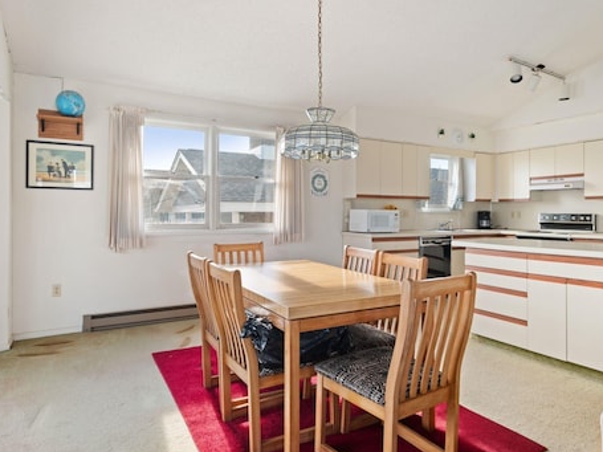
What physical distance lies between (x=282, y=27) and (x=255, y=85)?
2.98 feet

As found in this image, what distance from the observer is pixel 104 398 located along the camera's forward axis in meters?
2.72

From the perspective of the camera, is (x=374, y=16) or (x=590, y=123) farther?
(x=590, y=123)

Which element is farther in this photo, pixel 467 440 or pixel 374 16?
pixel 374 16

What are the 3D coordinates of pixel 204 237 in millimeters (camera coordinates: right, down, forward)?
(-1046, 123, 4661)

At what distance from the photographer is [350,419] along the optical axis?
7.61ft

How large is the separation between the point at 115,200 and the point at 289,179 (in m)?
1.86

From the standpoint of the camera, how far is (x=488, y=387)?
277 centimetres

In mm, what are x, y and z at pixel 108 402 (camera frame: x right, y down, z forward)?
(-1166, 1063, 2662)

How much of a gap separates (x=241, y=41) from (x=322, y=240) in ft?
8.34

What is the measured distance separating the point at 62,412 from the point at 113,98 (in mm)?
2897

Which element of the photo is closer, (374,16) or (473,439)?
(473,439)

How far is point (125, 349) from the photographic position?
3643mm

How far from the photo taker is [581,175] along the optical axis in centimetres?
514

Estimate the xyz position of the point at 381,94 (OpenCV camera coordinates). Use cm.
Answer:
(98, -160, 504)

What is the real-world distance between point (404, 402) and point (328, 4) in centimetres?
312

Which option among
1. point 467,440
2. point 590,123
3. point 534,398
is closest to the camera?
point 467,440

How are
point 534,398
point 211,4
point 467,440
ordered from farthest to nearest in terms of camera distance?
point 211,4 > point 534,398 > point 467,440

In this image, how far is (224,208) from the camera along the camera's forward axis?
15.9ft

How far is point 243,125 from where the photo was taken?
4.82m

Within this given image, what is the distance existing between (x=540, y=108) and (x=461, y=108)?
106 cm

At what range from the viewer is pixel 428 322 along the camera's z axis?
65.5 inches

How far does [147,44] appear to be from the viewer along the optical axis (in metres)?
3.67
